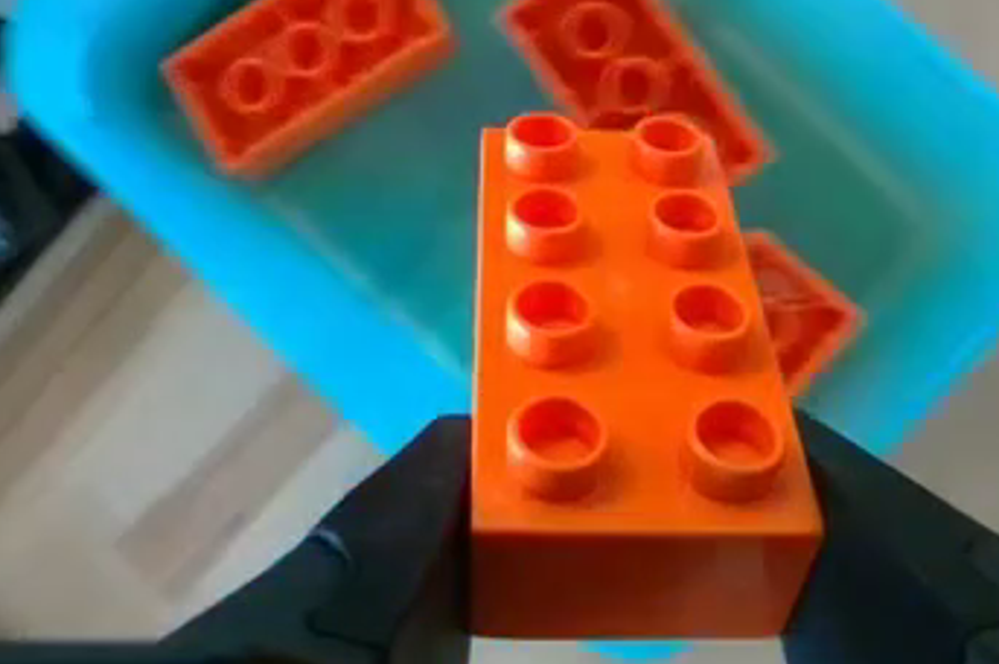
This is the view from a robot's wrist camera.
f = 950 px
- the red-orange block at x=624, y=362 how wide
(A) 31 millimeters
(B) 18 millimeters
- A
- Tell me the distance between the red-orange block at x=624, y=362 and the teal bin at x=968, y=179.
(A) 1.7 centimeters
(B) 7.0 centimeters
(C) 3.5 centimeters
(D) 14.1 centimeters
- D
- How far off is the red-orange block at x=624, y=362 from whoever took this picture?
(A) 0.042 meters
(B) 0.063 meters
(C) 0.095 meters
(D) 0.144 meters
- C
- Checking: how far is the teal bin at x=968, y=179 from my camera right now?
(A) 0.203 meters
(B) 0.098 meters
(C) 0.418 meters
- A
